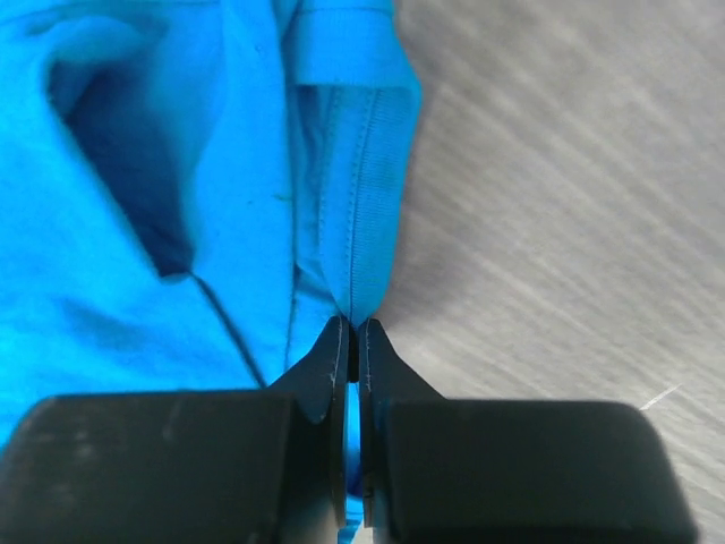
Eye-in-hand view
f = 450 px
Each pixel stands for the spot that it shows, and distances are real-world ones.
From pixel 403,153 to pixel 0,126 it is 108 mm.
Pixel 495,515 appears at a camera distance of 29 mm.
The depth at pixel 403,153 is 122 mm.
Measured point to point, pixel 211,40 and pixel 15,126 are 57 mm apart.
Depth-wise, of pixel 211,40 and pixel 320,229, the nearer is pixel 211,40.
